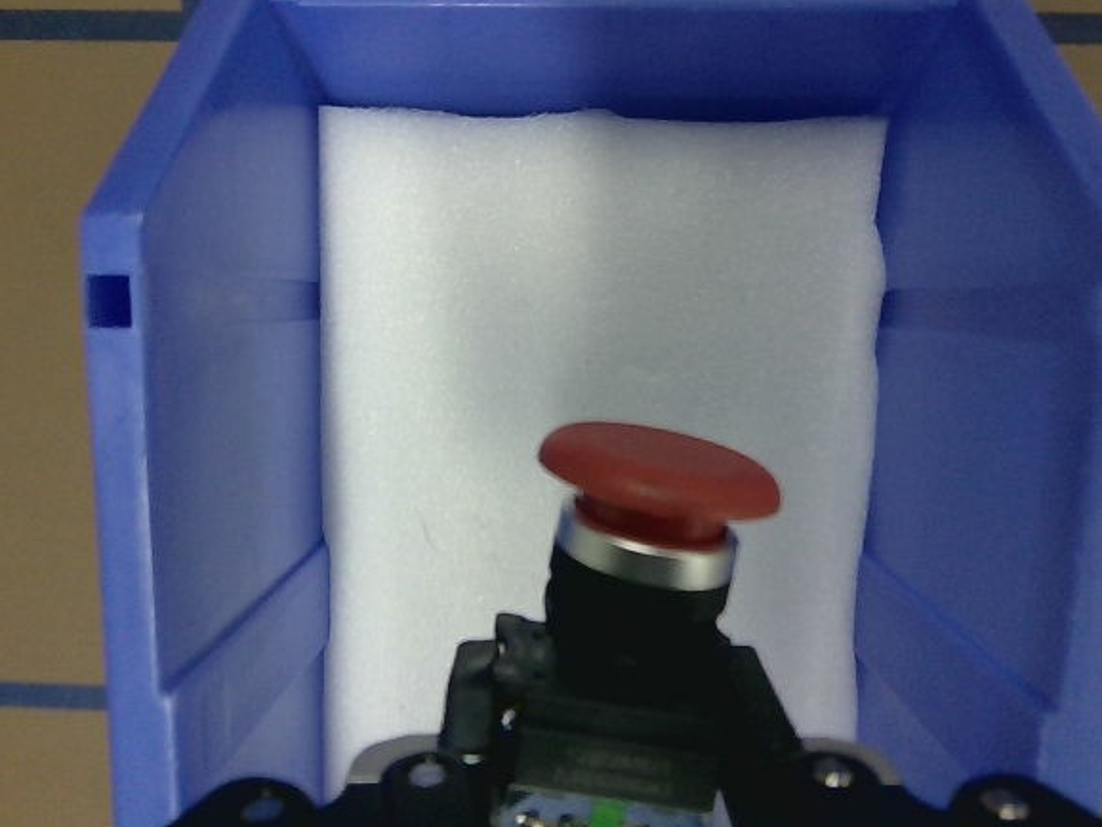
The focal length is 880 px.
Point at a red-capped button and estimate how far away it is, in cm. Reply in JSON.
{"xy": [653, 486], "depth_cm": 15.3}
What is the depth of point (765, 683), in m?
0.14
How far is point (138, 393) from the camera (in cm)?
17.0
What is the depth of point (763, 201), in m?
0.27
